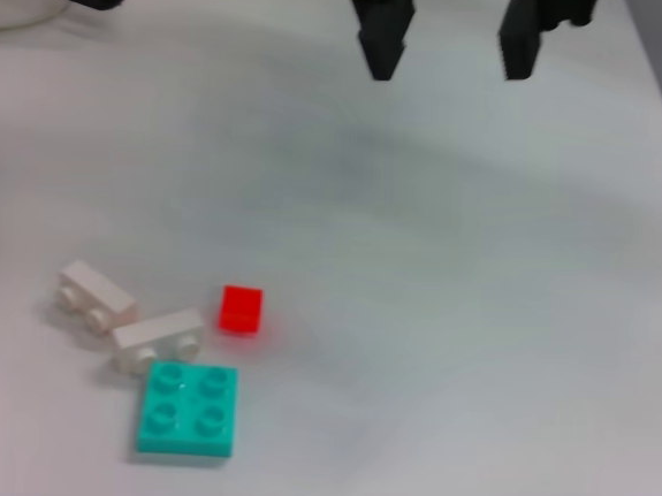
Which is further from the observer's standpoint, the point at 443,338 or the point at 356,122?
the point at 356,122

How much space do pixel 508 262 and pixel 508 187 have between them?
65 millimetres

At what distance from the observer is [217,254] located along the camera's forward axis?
309 millimetres

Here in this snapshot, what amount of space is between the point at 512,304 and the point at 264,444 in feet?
0.455

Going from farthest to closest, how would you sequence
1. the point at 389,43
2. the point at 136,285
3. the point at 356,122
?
the point at 356,122
the point at 136,285
the point at 389,43

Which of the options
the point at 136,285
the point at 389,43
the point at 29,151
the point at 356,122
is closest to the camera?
the point at 389,43

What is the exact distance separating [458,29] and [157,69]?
243mm

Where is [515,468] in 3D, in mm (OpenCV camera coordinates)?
(67, 81, 257)

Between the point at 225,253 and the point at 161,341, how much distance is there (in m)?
0.066

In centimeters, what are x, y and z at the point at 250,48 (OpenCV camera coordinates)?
(-5.2, -12.7, 45.1)

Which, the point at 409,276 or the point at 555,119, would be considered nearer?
the point at 409,276

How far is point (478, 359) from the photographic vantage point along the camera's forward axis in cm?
29.3

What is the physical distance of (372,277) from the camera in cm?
31.7

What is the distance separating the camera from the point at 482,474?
25.3 cm

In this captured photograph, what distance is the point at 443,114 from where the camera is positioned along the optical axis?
438mm

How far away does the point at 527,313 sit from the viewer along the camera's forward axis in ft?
1.048

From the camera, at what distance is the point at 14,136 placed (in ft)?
1.123

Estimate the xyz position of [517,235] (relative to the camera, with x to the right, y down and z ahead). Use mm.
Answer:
(95, -6, 361)

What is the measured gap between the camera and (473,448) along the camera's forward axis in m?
0.260

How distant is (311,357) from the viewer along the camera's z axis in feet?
0.908

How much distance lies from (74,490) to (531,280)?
0.721ft

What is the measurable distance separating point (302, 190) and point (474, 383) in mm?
132

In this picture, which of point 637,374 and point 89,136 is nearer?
point 637,374
